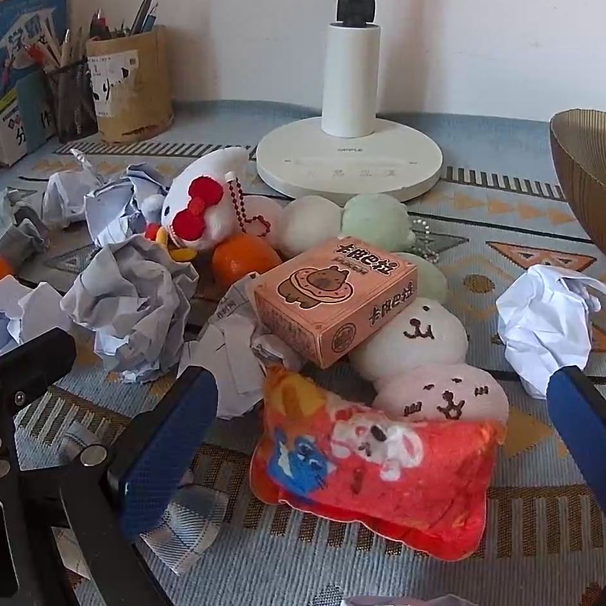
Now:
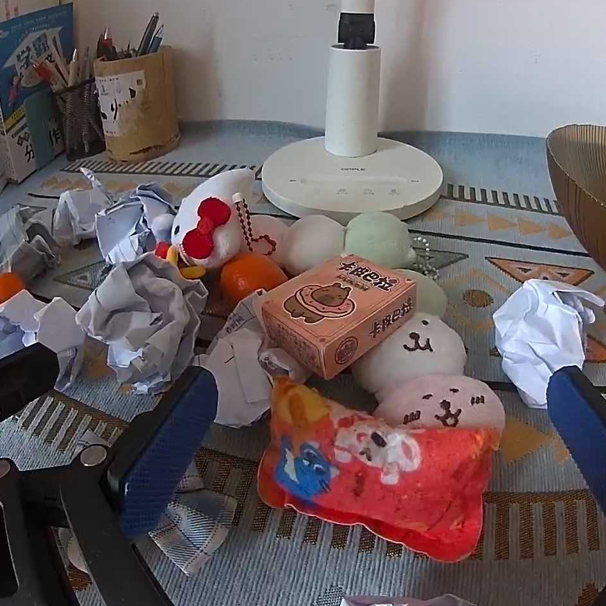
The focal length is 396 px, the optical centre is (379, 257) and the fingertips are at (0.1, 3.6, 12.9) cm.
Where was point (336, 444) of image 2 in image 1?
[333, 438]
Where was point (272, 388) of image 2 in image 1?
[265, 377]
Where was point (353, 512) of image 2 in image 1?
[351, 509]
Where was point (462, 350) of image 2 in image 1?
[463, 337]
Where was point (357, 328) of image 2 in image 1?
[355, 314]
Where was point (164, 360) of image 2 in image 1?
[152, 348]
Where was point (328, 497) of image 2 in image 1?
[325, 493]
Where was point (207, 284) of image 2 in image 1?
[197, 267]
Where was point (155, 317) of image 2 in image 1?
[142, 302]
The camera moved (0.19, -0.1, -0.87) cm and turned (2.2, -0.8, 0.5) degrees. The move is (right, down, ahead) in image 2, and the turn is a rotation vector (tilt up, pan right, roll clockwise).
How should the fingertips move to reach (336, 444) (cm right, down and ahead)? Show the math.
Match in image 1: (333, 438)
Lens distortion: too large to triangulate
Depth ~ 11.8 cm
Right of the camera ~ -1.4 cm
Down from the camera ~ 6.1 cm
From the fingertips = (right, down, depth) - fingertips = (-1.4, 6.1, 11.8) - (0.1, 3.6, 12.9) = (-1.5, 2.5, -1.1) cm
Between the fingers? no
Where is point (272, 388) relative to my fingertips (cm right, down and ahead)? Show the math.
Match in image 1: (265, 377)
Lens distortion: small
Corrected for the turn = (265, 377) rotated by (-2.2, 0.8, -0.5) degrees = (271, 394)
Disparity in y = 394 - 388 = 6 px, too small to triangulate
Depth ~ 13.8 cm
Right of the camera ~ -4.0 cm
Down from the camera ~ 4.9 cm
From the fingertips = (right, down, depth) - fingertips = (-4.0, 4.9, 13.8) - (0.1, 3.6, 12.9) = (-4.1, 1.3, 0.9) cm
Between the fingers? maybe
